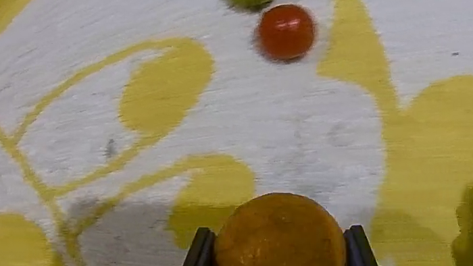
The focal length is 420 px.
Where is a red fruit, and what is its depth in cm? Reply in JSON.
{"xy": [286, 32], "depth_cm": 19.4}
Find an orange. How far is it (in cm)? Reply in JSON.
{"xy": [279, 261], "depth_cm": 10.1}
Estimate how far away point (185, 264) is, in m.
0.099
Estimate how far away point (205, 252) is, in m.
0.105
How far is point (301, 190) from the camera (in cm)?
18.8
